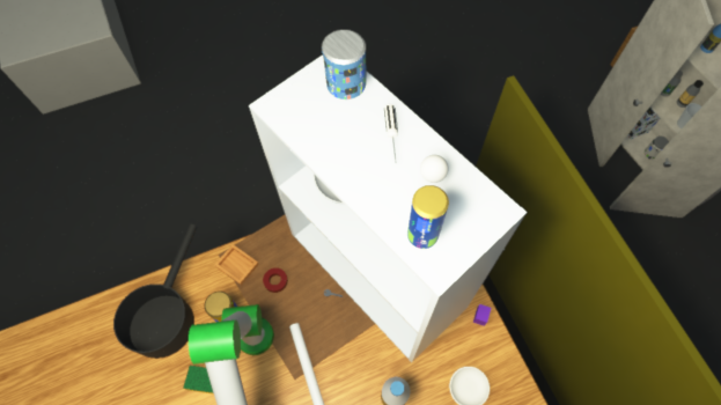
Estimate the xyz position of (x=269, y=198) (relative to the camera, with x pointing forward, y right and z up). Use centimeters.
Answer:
(230.7, -37.2, 1.7)

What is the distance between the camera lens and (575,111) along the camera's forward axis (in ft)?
8.102

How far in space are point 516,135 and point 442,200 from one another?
799 mm

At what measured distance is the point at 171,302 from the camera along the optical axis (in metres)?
1.511

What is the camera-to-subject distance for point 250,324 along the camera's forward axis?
126.1cm

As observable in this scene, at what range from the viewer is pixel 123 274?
7.151 feet

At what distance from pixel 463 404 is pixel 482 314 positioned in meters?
0.228

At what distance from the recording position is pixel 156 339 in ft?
4.824

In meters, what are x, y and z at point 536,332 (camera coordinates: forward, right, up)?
(1.899, 0.611, -0.452)

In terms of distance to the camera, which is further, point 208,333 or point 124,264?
point 124,264

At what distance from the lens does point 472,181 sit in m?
0.948

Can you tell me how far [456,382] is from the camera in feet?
4.610

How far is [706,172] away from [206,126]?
199.3cm

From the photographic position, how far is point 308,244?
5.124 feet

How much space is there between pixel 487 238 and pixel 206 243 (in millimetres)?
1557
